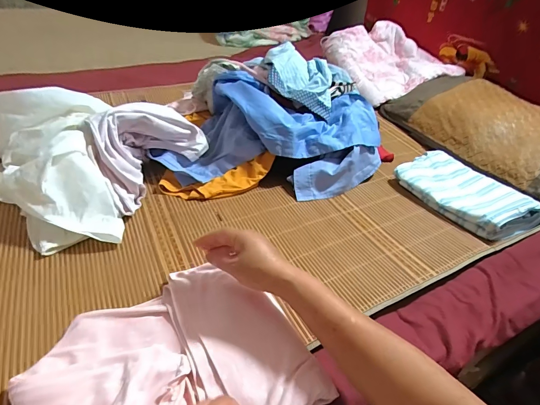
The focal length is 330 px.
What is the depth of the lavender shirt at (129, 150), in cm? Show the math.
Endpoints: (103, 175), (201, 130)
Physical size: about 21.7 cm
Apparent size = sqrt((201 - 103)^2 + (175 - 130)^2) = 108 px
Distance = focal length * physical size / apparent size = 330 * 21.7 / 108 = 66.3 cm
